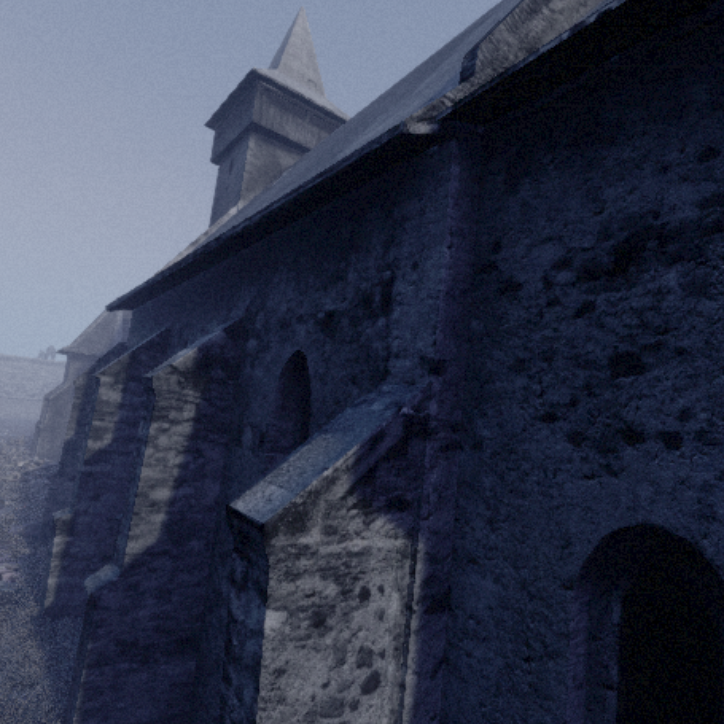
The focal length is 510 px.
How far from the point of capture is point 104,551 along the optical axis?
10453 mm

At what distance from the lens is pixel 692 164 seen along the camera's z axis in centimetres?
296

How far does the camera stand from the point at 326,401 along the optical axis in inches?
211

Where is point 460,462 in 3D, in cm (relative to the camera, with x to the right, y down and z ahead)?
(82, 82, 417)

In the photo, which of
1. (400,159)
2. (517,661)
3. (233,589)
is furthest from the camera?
(400,159)

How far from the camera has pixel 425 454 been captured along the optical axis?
3.99m

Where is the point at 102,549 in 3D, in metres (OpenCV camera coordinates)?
(-5.18, 3.76, 10.44)

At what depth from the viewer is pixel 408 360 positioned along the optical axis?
4.35 meters

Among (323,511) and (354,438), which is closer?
(323,511)

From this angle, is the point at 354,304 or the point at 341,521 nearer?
the point at 341,521

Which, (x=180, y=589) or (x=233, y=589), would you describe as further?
(x=180, y=589)

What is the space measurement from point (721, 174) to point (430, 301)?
2112 millimetres

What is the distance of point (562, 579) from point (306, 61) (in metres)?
20.7

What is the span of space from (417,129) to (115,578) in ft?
21.1

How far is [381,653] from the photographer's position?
12.4ft

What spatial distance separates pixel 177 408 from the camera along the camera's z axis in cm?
719

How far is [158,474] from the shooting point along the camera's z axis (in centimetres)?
701

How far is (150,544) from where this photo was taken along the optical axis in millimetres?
6917

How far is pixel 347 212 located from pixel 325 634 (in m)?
4.09

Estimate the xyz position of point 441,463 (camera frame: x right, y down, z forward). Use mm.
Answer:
(645, 817, 4080)

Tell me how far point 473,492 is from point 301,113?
17.0 metres

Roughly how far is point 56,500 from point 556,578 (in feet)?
49.5

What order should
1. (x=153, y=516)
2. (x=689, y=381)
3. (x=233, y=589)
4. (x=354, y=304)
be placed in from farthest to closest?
(x=153, y=516)
(x=354, y=304)
(x=233, y=589)
(x=689, y=381)
